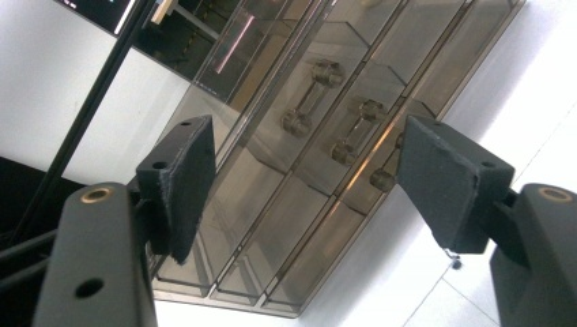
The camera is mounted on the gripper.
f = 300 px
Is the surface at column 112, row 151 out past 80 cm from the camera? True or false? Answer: True
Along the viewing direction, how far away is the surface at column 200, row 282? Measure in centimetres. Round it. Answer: About 15 cm
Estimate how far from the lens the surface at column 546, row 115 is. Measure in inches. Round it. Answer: About 5 in
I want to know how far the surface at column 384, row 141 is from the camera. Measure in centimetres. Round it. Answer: About 16 cm
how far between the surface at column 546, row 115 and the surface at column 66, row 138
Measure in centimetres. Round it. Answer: About 97 cm
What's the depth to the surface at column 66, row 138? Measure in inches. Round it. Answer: About 31 in
